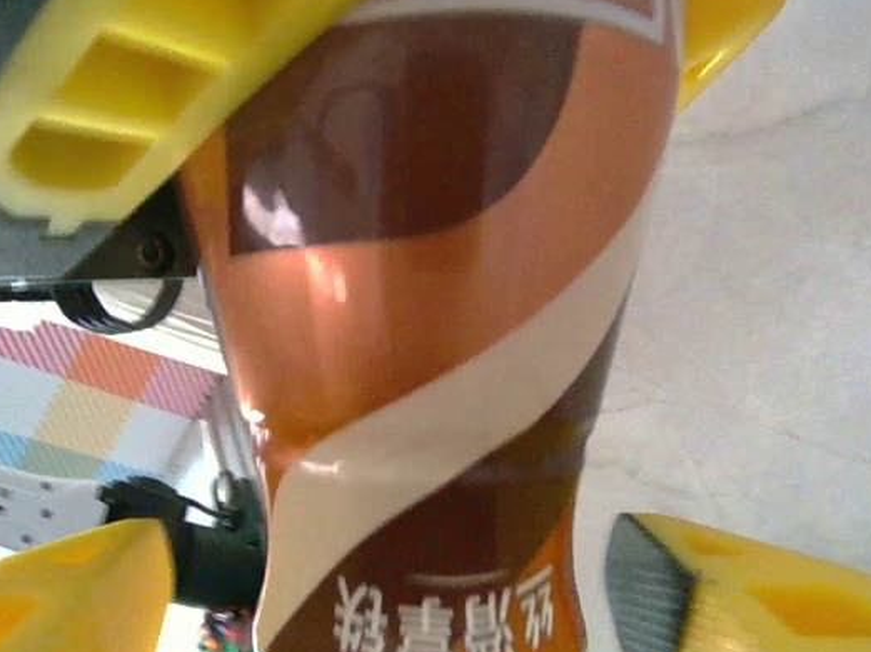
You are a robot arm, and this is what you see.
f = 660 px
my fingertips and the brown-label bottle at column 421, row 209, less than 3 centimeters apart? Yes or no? No.
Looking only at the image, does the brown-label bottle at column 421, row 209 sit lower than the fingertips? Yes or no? No.
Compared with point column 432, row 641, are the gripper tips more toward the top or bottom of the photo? Top.
